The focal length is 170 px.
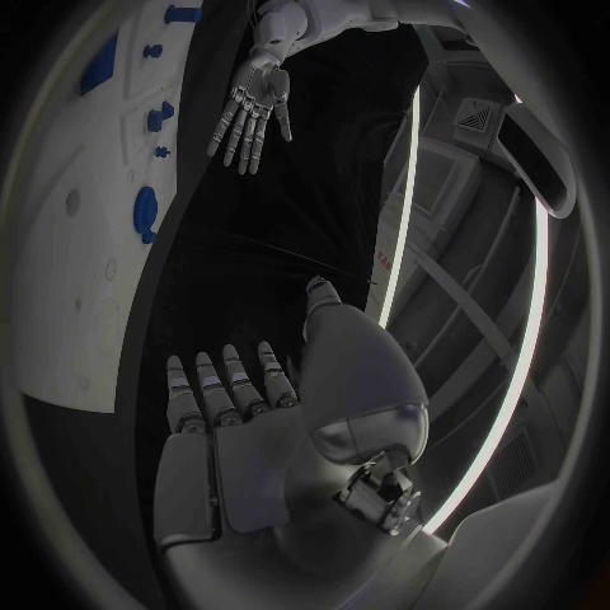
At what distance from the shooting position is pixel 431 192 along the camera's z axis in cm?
190.5

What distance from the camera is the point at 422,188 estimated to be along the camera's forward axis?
202.0 centimetres
